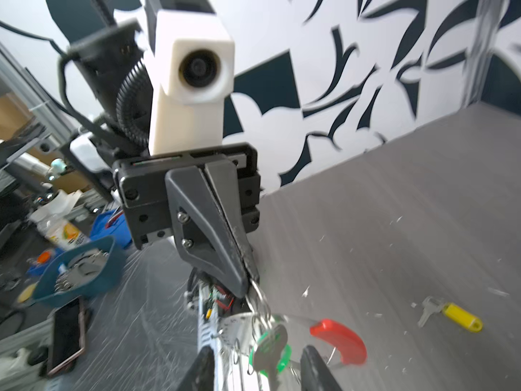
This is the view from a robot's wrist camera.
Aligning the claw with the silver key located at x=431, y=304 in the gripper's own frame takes 28 cm right and 20 cm down.
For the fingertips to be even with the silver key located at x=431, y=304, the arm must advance 22 cm.
